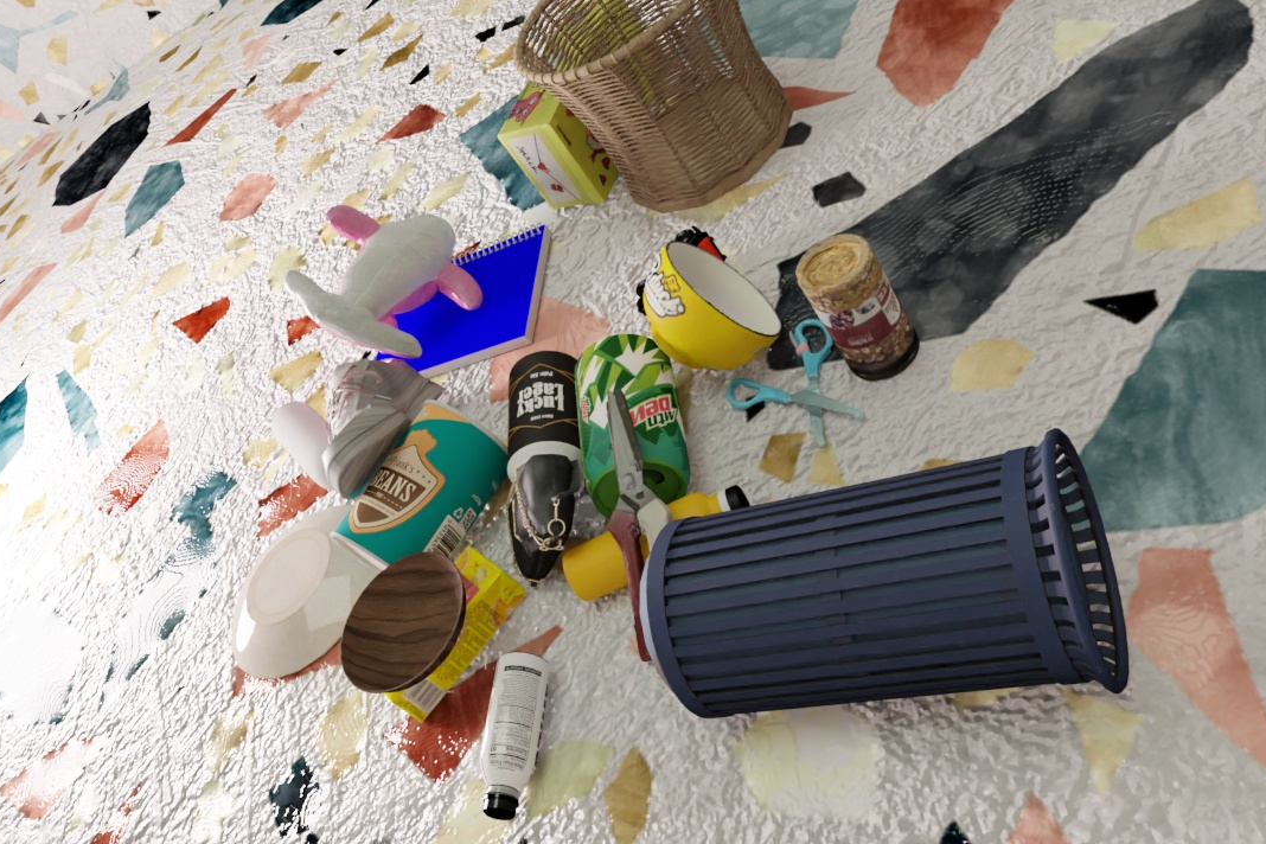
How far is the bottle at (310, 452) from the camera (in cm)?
112.8
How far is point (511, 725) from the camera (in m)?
0.76
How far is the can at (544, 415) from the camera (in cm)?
94.2
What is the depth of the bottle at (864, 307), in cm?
79.7
